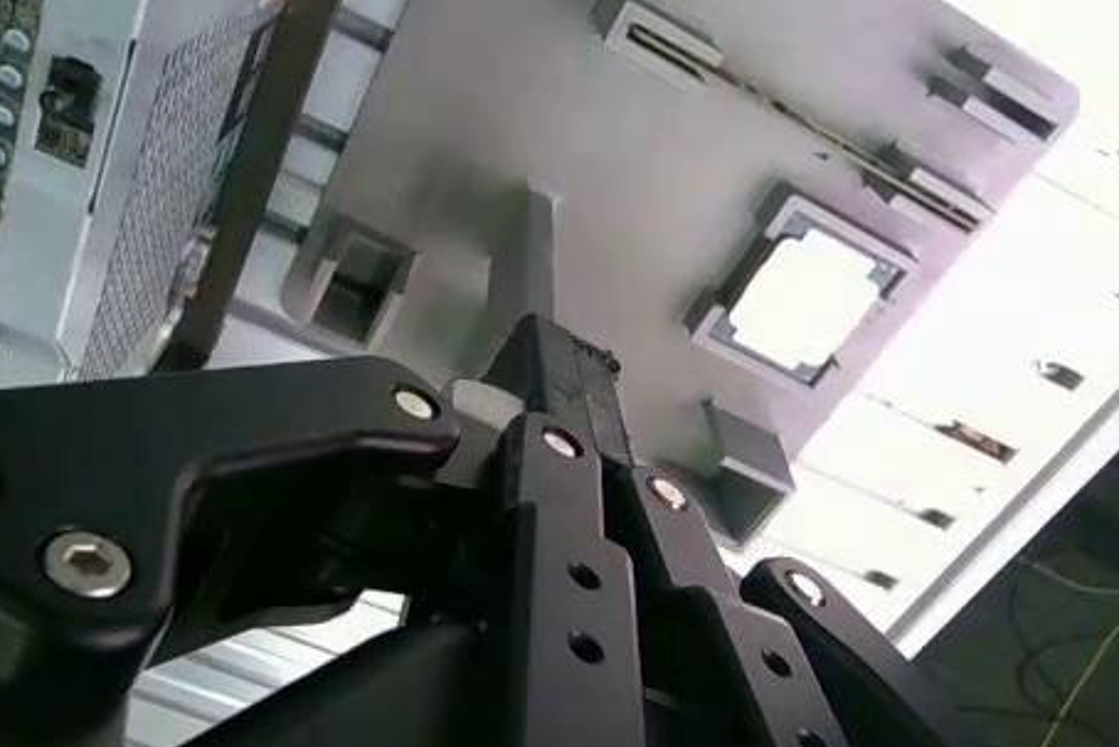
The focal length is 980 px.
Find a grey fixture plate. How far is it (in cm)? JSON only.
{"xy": [501, 94], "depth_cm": 33.5}
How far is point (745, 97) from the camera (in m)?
0.332
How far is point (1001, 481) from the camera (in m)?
0.419
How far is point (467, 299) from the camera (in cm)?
37.6
